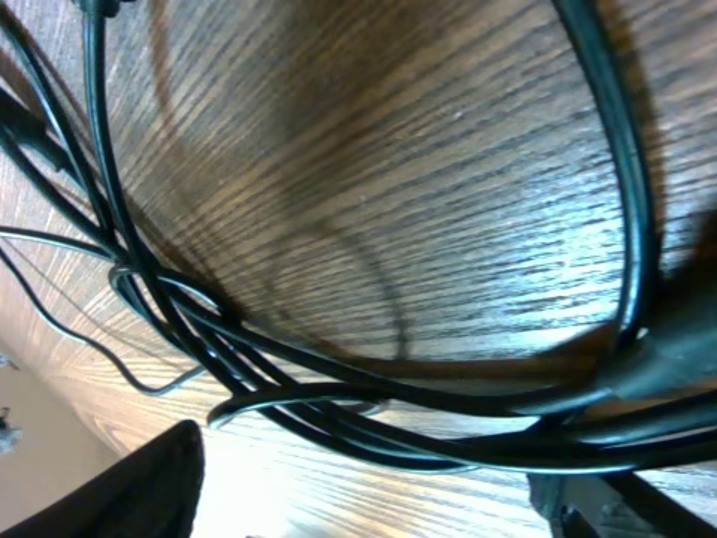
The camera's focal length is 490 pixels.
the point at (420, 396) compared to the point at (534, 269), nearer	point at (534, 269)
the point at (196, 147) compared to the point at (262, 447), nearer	point at (196, 147)
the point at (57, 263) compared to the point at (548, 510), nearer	point at (548, 510)
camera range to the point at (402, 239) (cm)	8.7
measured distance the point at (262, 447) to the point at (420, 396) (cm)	15.3
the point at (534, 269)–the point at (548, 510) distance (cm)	4.9
